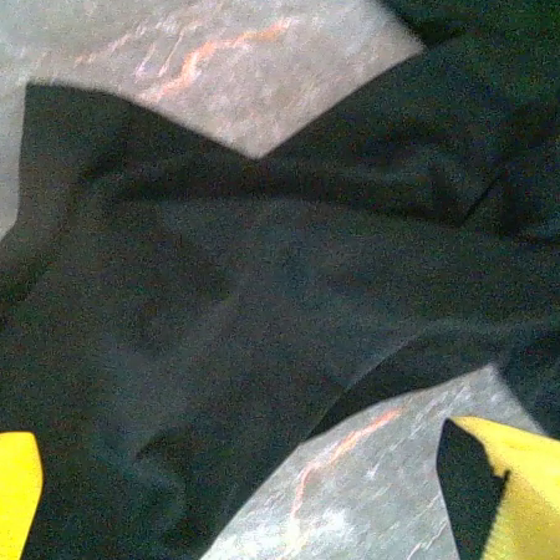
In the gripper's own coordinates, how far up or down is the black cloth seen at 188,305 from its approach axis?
It's 0.054 m down.
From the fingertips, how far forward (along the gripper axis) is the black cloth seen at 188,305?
That'd be 0.142 m.
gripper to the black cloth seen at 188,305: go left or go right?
Left, as far as I can tell.
